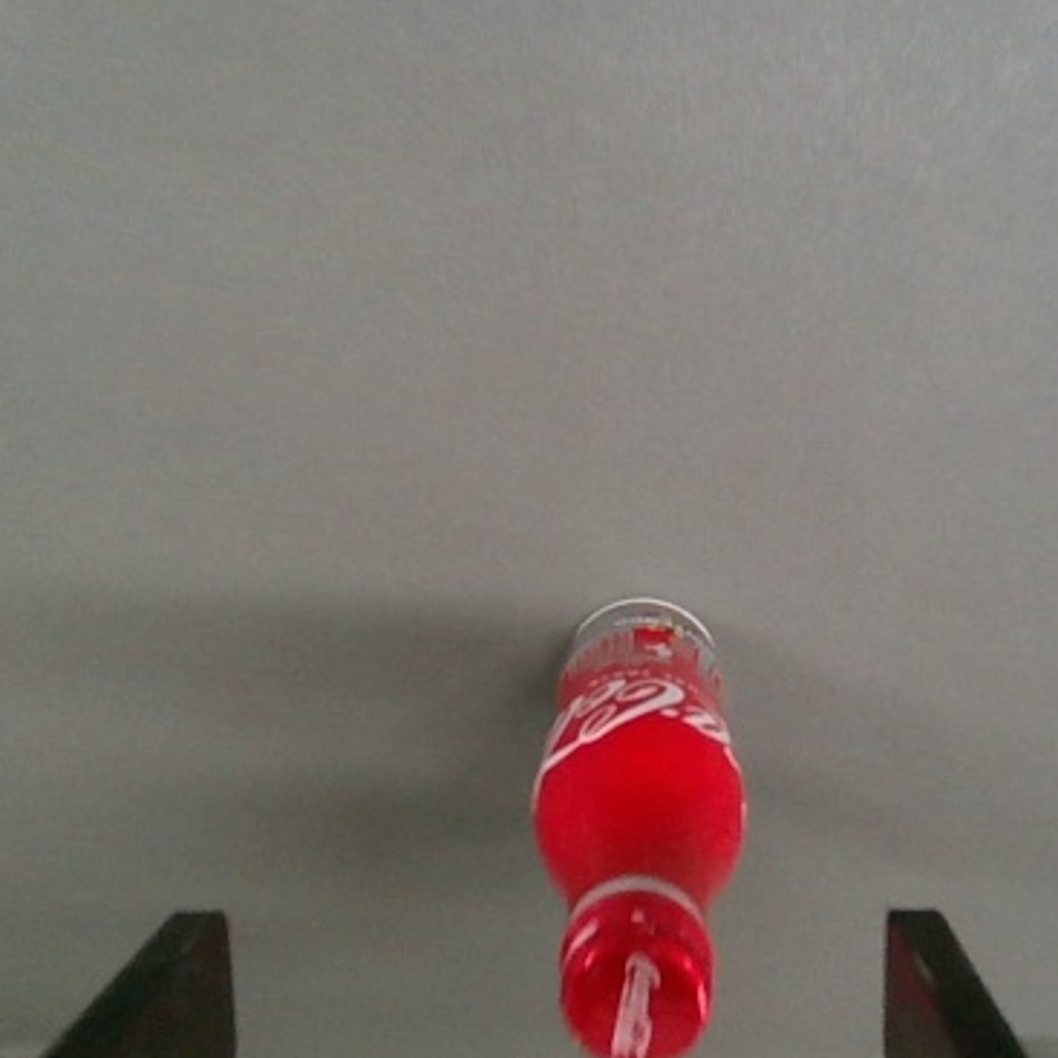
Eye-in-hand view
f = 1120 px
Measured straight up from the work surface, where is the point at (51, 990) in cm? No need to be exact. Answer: 0
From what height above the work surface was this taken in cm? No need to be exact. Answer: 34
